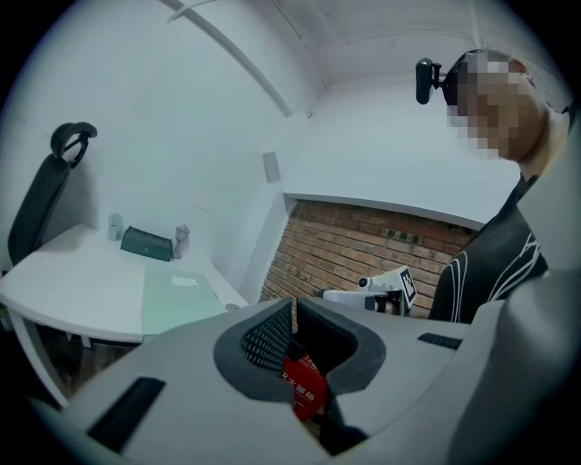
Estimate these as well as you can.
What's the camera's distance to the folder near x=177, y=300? 310 mm.
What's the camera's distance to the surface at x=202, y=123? 586 mm.
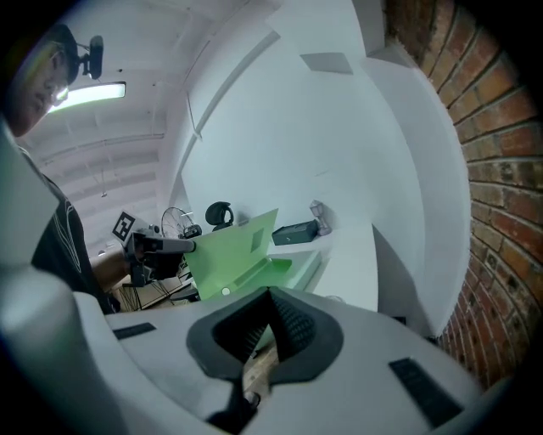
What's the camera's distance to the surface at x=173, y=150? 1718 mm.
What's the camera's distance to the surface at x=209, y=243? 278 mm.
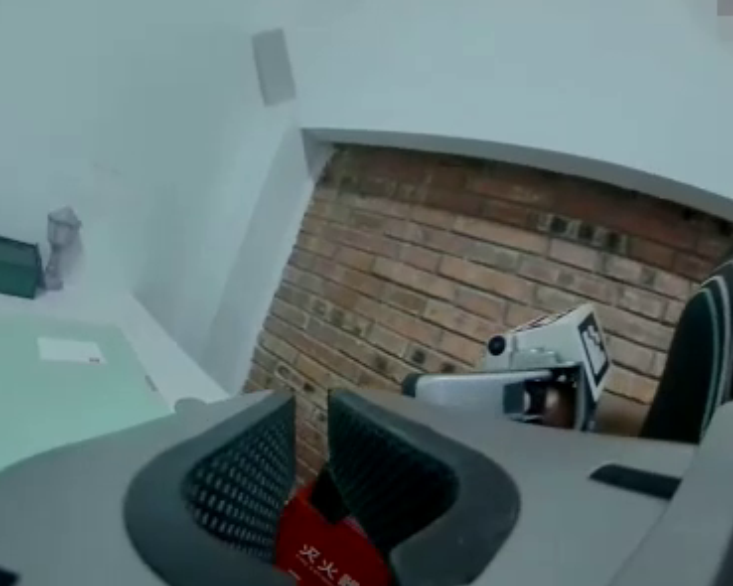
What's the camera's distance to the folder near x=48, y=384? 243 mm.
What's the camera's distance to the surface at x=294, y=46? 677 mm.
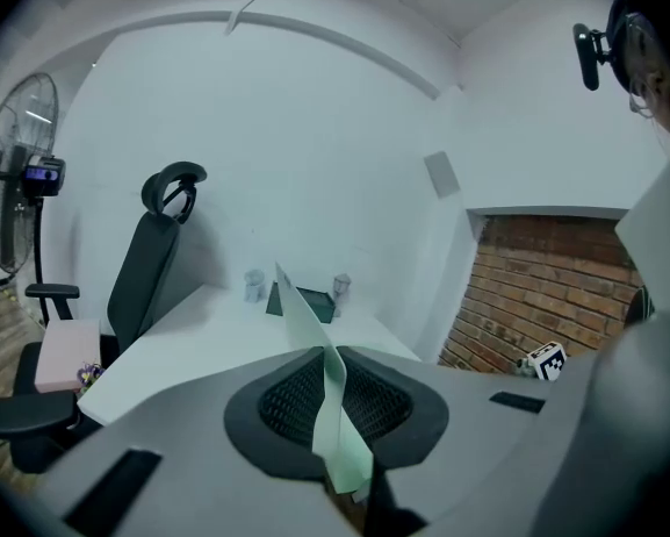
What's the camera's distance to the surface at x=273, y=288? 613 mm.
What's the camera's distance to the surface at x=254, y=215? 615 mm.
